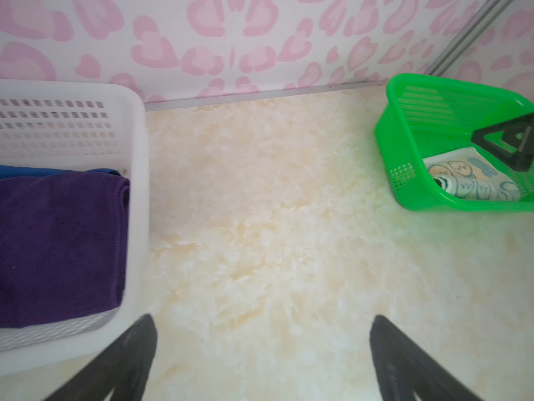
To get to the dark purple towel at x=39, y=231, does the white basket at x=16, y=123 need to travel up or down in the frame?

Down

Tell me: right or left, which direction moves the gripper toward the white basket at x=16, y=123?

Left

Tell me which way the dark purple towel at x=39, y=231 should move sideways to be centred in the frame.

Right

